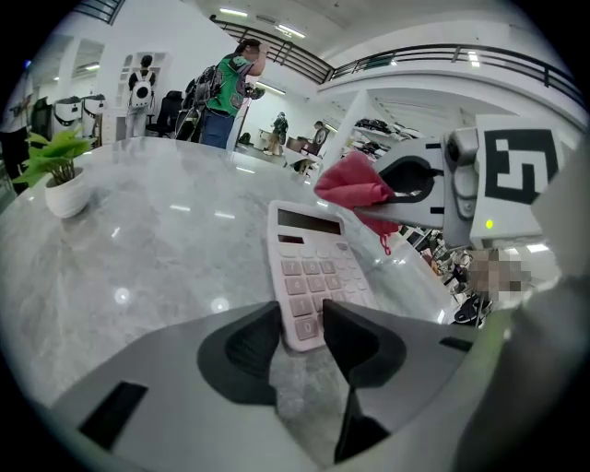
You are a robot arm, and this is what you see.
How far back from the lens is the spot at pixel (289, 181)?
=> 41.3 cm
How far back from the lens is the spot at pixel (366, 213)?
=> 14.6 cm
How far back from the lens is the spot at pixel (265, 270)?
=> 13.1 cm
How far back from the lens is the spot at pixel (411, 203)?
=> 10.9 cm
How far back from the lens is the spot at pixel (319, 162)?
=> 183.7 cm
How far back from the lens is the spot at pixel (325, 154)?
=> 250.8 cm
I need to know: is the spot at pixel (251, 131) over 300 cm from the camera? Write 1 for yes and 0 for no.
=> 1
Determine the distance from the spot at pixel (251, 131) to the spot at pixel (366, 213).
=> 571.0 cm
